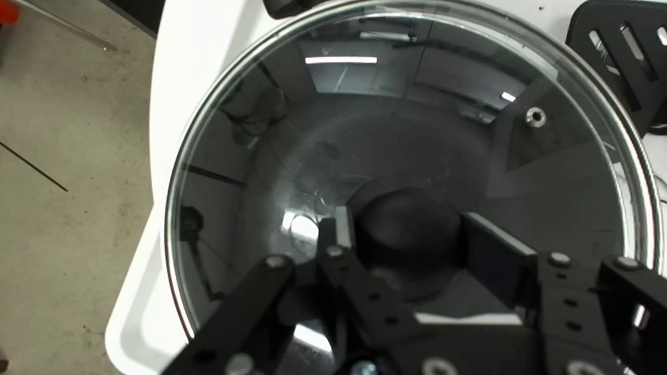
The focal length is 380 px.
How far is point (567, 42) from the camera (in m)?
0.260
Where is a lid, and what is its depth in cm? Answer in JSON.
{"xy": [397, 95], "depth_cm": 20.5}
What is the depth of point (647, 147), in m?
0.285
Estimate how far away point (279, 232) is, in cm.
21.3
